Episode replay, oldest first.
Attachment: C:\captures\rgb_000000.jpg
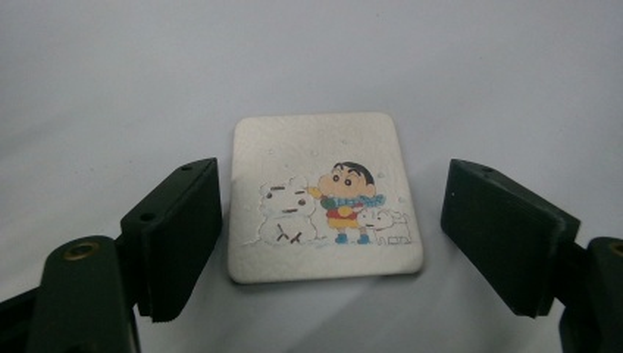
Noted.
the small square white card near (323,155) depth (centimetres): 11
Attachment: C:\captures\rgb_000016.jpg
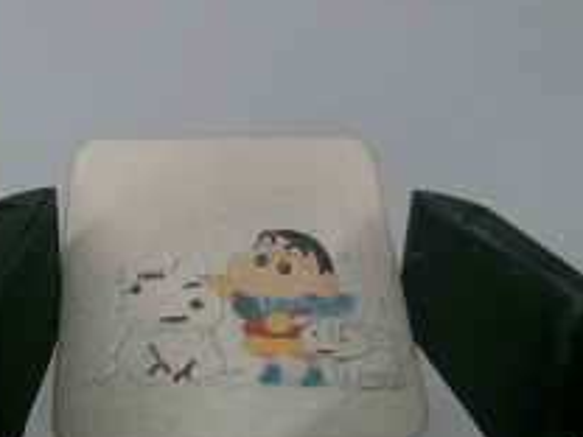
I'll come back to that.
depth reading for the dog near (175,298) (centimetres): 9
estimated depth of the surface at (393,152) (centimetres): 19
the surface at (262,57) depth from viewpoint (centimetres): 20
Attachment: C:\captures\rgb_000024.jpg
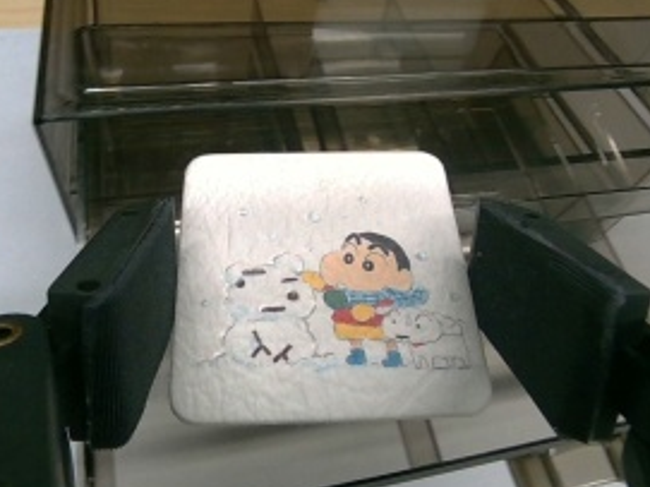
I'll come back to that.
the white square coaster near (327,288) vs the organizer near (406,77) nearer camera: white square coaster
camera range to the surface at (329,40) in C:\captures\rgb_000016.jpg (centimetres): 21
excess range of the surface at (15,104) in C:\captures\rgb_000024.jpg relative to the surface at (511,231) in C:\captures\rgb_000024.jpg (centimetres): 17
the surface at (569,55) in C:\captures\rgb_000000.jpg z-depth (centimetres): 14
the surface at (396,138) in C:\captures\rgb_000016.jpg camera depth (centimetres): 19
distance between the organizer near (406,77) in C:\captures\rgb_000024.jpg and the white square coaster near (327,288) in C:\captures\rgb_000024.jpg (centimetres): 9
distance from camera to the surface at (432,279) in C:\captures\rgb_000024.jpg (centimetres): 9
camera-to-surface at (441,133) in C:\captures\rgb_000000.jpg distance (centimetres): 12
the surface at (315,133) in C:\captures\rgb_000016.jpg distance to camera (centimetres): 19
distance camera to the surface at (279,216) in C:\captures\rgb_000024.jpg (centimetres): 10
